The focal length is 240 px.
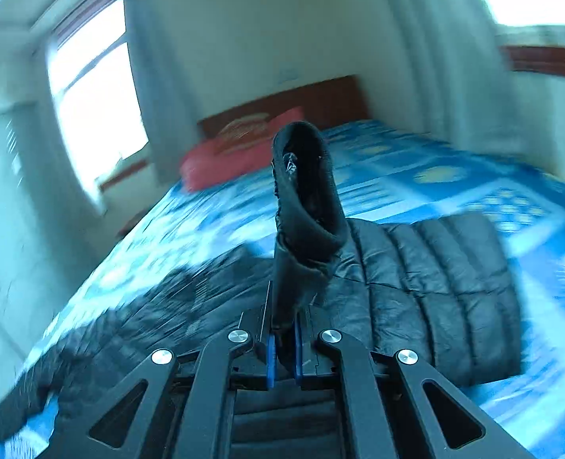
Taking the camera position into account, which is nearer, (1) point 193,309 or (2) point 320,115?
(1) point 193,309

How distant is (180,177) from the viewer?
161.4 centimetres

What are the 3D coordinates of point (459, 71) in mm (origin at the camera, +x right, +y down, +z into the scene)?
(402, -362, 353)

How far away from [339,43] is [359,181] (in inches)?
54.09

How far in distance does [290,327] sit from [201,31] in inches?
77.03

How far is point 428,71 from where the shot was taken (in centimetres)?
50.1

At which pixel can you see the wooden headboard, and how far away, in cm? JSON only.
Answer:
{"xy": [286, 99], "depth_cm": 146.2}

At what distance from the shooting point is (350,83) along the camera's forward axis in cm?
140.2

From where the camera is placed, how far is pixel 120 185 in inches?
67.81

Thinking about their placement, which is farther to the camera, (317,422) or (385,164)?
(385,164)

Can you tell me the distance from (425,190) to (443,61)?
1.174 feet

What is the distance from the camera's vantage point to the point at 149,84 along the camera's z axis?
4.254 ft

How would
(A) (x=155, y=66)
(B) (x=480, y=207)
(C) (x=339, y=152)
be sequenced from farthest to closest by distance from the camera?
(A) (x=155, y=66) > (C) (x=339, y=152) > (B) (x=480, y=207)

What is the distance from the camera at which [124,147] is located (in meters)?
1.73

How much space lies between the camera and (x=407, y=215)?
1.334 ft

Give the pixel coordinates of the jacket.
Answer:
[423, 290]

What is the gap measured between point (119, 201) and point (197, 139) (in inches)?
37.24

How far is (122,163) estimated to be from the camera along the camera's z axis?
1753 mm

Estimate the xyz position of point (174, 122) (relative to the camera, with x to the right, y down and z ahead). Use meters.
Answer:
(-0.747, -0.741, 1.449)
